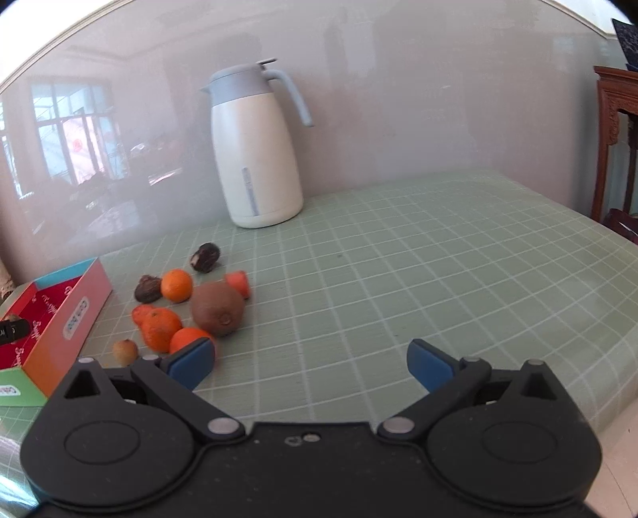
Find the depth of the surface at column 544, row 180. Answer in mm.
599 millimeters

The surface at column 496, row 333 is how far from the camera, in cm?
19.4 centimeters

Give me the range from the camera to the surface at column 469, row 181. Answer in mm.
499 millimeters

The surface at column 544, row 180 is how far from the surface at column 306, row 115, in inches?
26.4 inches

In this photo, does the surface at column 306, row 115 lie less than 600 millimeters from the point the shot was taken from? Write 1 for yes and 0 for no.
1

